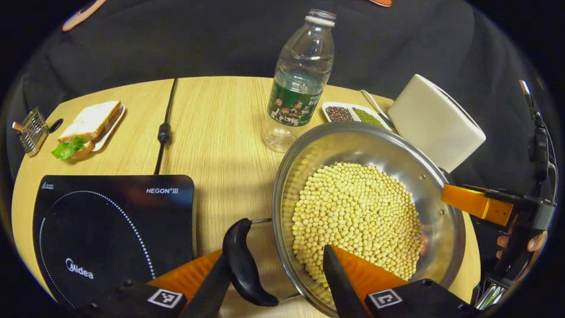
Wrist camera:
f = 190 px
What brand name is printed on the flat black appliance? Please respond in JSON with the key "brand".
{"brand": "Midea"}
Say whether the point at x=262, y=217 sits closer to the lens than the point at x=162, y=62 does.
Yep
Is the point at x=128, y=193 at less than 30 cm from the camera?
Yep
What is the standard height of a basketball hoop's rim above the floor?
The rim of a standard basketball hoop is 10 feet, or about 3.05 metres, above the floor.
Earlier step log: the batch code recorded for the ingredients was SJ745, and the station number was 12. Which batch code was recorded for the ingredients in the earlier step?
The batch code recorded for the ingredients was SJ745.
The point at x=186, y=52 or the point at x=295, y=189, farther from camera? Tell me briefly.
The point at x=186, y=52 is deeper.
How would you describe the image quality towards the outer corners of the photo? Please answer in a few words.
Dark, with heavy vignetting.
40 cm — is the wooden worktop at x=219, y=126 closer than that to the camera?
Yep
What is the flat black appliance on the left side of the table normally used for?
It is normally used for heating cookware in order to cook food.
